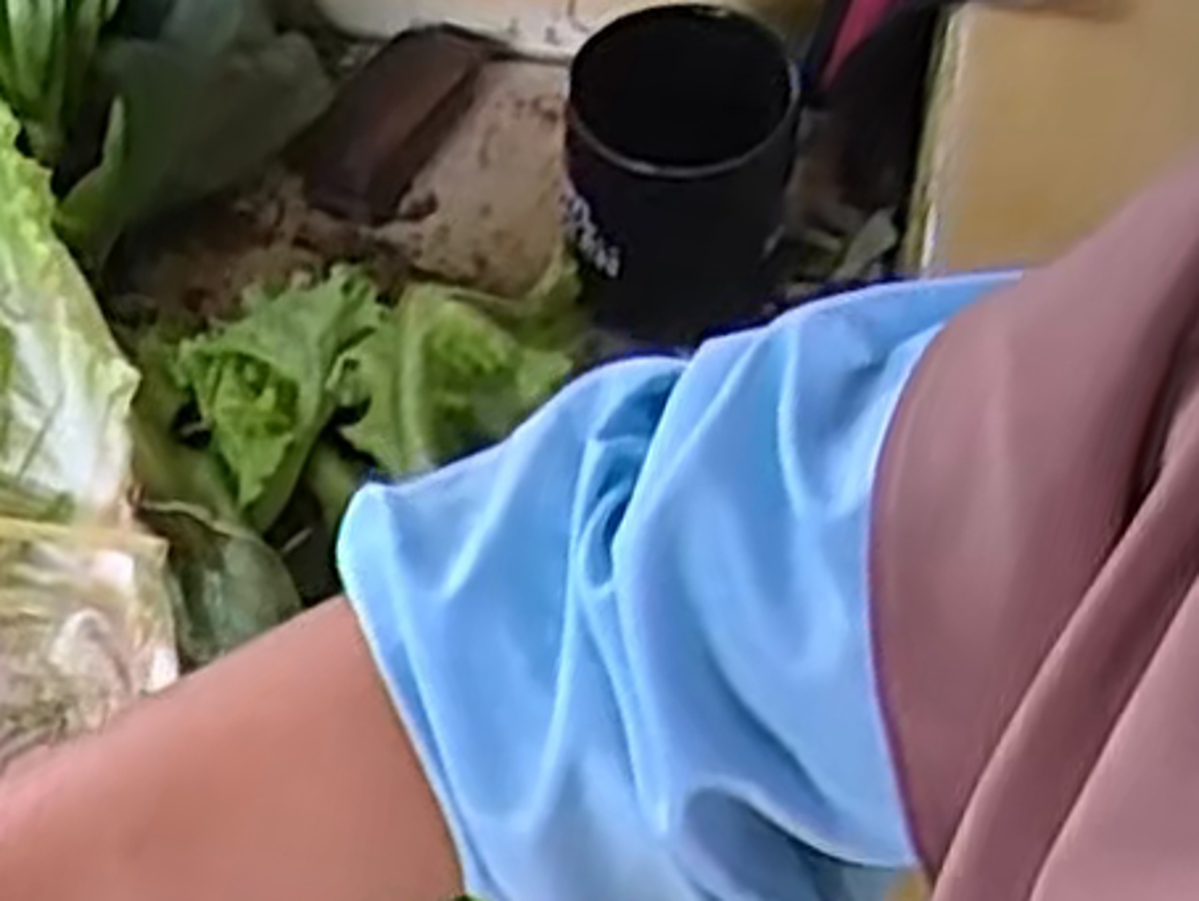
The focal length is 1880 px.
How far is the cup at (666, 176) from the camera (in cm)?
71.3
